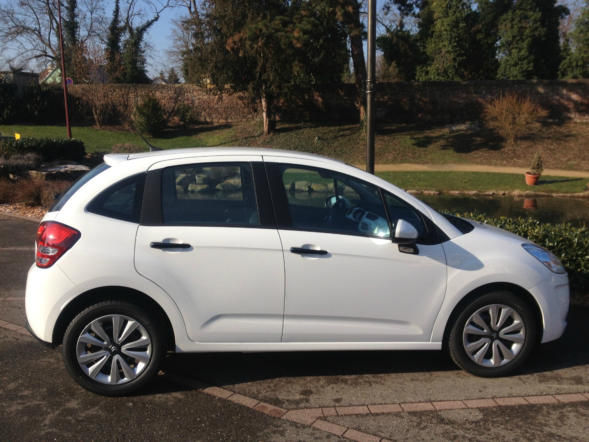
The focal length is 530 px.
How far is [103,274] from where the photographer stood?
364 centimetres

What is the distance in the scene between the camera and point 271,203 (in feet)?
12.8

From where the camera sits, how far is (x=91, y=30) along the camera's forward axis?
46.5 metres

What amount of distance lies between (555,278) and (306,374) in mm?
2118

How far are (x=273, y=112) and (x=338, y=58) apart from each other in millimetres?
5876

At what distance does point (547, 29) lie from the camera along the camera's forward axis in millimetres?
34938

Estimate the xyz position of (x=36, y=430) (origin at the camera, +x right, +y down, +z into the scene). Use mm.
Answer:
(-1625, 1317, 3320)

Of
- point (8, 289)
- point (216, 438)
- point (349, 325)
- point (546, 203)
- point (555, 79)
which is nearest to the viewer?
point (216, 438)

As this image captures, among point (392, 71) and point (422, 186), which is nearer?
point (422, 186)

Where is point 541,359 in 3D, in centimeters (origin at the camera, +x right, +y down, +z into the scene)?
(213, 120, 454)

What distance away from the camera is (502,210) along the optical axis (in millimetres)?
15719

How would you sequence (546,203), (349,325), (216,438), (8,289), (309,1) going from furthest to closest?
(309,1), (546,203), (8,289), (349,325), (216,438)

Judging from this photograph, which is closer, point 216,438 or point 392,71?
point 216,438

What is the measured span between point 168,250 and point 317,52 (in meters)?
24.5

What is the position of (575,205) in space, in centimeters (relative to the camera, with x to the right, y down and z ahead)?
(900, -51, 1686)

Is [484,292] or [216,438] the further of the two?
[484,292]

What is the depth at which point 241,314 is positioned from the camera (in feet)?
12.6

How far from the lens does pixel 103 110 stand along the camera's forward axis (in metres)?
34.9

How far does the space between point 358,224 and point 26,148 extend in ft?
50.1

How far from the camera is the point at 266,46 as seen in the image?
25375mm

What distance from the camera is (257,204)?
391cm

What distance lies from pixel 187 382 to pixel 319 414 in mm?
1092

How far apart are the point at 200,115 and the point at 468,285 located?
3249cm
